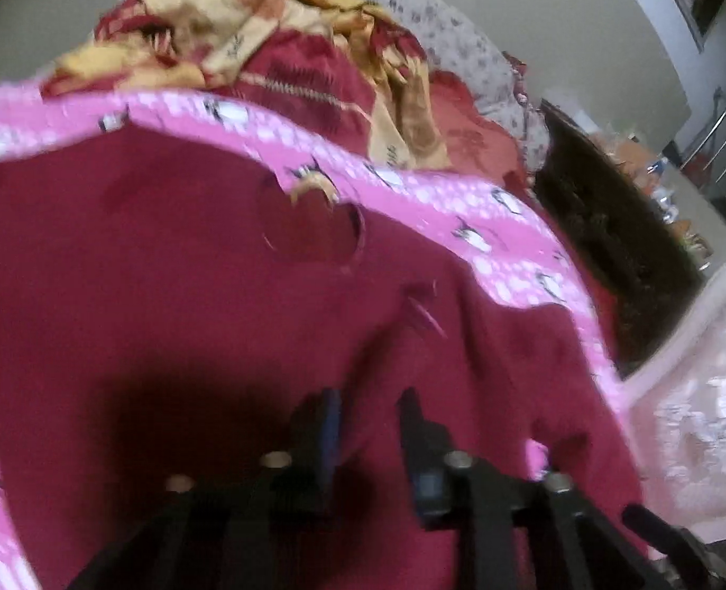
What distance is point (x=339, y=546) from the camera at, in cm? 10.9 cm.
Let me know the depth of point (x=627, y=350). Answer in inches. 20.3 in.
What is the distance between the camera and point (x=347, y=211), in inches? 9.1 in.
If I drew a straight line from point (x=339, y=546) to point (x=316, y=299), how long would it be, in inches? 4.8 in.
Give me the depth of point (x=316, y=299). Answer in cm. 16.9 cm.
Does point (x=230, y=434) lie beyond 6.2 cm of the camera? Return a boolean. True
